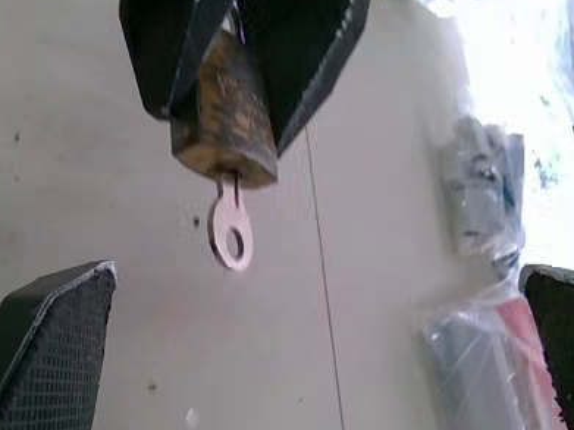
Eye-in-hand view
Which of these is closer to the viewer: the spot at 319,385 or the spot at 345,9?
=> The spot at 345,9.
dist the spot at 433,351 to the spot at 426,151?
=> 17.3 cm.
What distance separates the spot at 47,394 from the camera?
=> 6.7 cm.
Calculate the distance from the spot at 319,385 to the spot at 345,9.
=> 21.3 cm.
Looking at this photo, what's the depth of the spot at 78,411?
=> 7.8 cm.
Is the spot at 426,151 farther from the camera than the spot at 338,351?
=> Yes.
